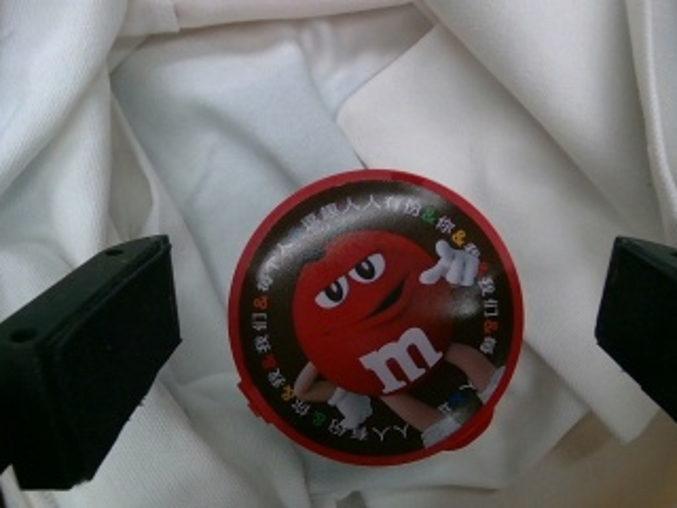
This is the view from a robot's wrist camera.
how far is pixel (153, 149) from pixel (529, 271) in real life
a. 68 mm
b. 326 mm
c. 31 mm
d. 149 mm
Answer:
d
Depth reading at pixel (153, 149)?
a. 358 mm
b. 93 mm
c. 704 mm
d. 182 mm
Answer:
d
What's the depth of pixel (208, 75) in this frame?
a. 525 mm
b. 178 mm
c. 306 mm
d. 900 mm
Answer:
b
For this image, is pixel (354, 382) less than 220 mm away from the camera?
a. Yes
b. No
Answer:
a
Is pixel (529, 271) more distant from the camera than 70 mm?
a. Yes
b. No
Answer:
a
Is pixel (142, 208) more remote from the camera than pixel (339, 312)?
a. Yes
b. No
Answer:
a
